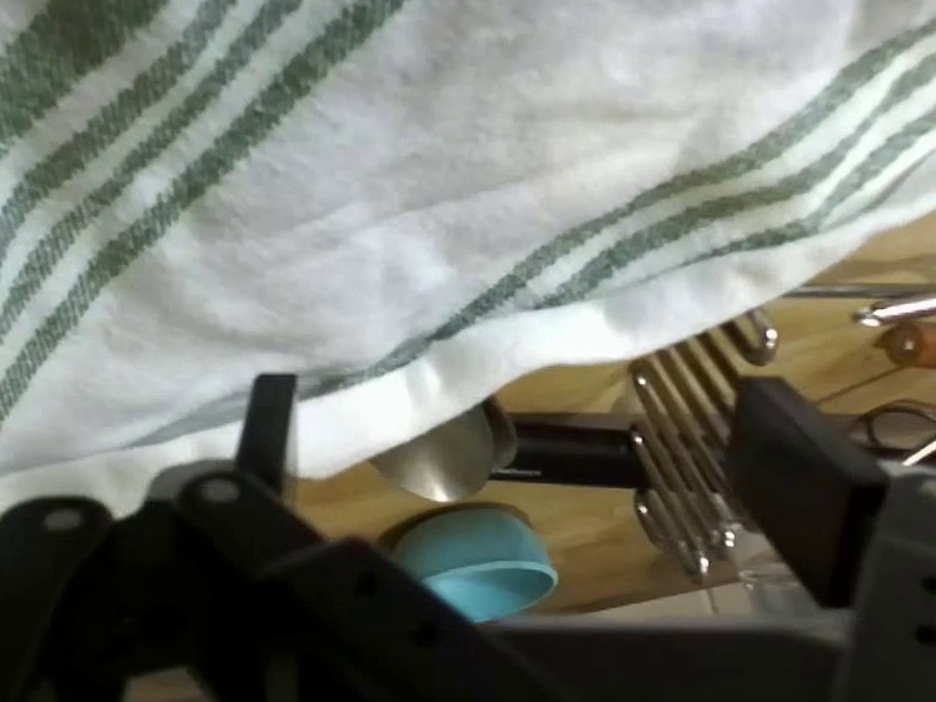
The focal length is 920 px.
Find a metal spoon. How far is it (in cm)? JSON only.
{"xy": [442, 462], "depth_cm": 27.4}
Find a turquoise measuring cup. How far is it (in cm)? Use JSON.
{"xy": [471, 559], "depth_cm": 35.5}
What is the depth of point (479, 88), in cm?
17.4
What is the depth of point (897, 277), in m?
0.269
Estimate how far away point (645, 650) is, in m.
0.092
